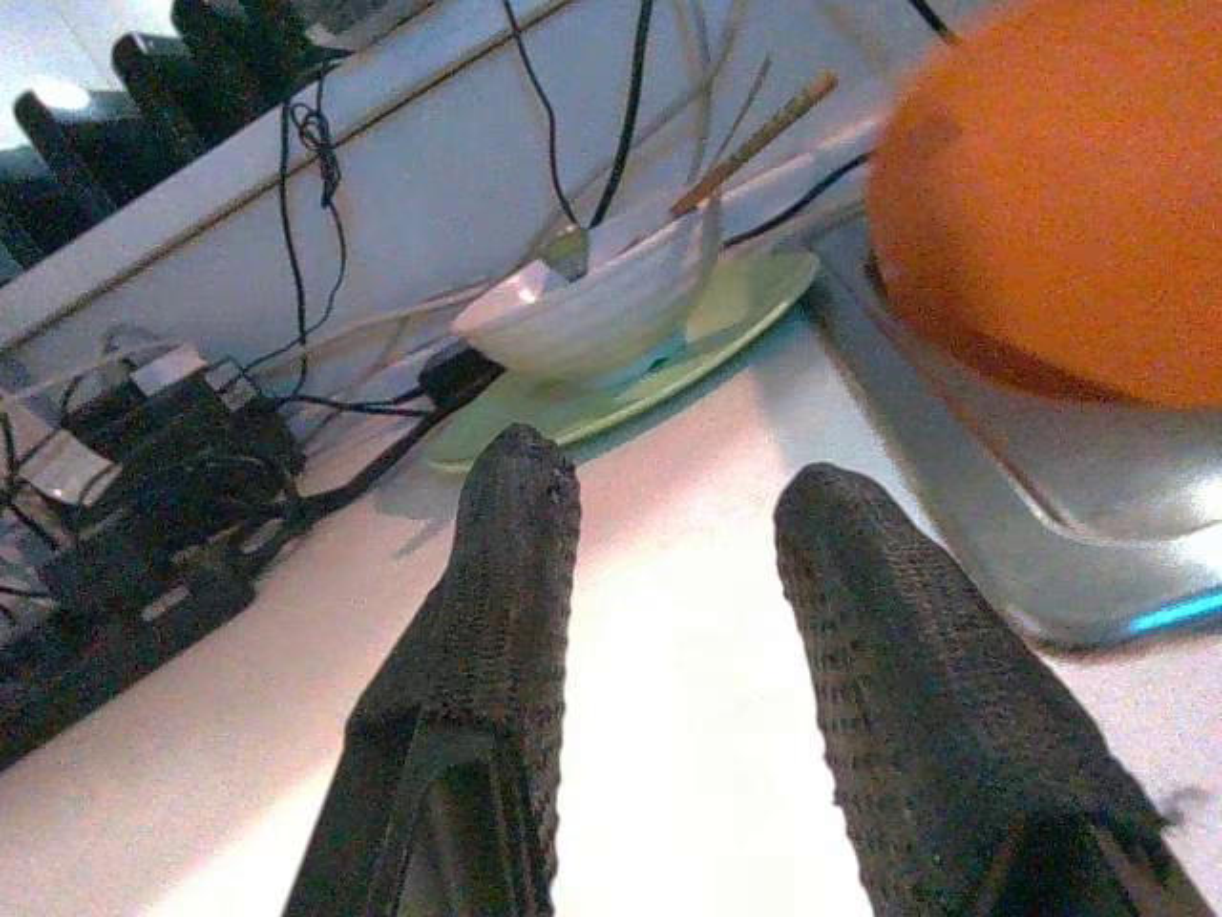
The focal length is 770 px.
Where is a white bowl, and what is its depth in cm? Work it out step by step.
Pixel: (592, 333)
Endpoints: (503, 363), (718, 244)
Span in pixels = √((718 - 503)² + (363 - 244)²) = 246 px
True span ≈ 11.8 cm
Depth = focal length · true span / span in pixels = 770 · 11.8 / 246 = 36.9 cm
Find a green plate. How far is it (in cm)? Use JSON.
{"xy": [749, 295], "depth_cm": 40.8}
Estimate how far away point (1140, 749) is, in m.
0.123
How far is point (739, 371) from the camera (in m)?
0.342
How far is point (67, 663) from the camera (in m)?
0.394
